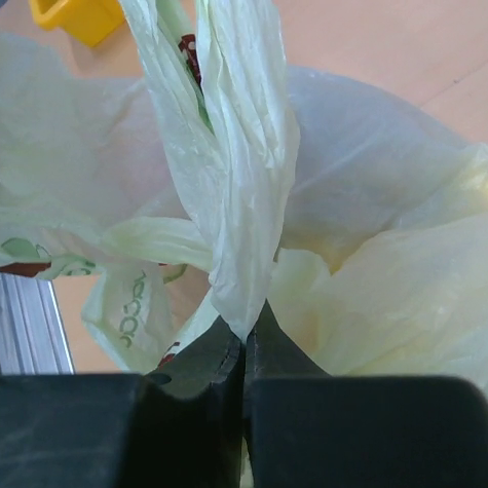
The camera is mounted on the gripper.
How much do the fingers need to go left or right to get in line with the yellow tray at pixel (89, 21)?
It comes to 0.176 meters to the left.

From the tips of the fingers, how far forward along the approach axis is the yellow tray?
0.375 meters ahead.

